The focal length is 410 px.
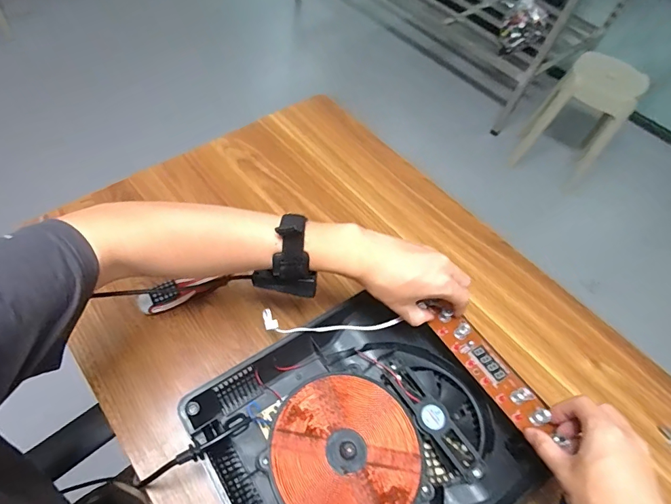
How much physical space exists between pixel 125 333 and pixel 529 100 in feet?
6.421

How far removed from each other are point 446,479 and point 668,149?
252.2 centimetres

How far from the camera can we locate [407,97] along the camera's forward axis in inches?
89.77

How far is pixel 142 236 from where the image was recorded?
0.339m

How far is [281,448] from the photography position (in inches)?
16.10

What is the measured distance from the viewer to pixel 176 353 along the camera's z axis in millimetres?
496

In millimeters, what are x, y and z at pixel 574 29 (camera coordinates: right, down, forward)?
(1162, -1088, 2099)

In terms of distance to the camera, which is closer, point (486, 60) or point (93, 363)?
point (93, 363)

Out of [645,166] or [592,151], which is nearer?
[592,151]

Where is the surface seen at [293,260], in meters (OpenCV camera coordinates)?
(-0.041, 0.008, 0.386)

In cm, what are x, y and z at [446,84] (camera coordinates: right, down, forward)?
(55.9, -85.9, 214.6)

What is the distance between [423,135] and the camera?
2.280 metres

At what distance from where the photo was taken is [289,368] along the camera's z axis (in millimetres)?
487

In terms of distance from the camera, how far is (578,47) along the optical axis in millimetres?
2092

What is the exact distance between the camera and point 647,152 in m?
2.292

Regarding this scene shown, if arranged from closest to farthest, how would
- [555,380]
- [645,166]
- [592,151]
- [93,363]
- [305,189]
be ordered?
[93,363] < [555,380] < [305,189] < [592,151] < [645,166]

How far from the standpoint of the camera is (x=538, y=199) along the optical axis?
204.1 cm

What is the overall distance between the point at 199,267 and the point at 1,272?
148 mm

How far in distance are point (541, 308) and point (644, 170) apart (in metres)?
2.217

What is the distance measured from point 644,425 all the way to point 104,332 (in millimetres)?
688

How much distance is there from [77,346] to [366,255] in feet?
1.207

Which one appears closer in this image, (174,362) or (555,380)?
(174,362)

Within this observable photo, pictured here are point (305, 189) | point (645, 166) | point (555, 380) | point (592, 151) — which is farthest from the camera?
point (645, 166)
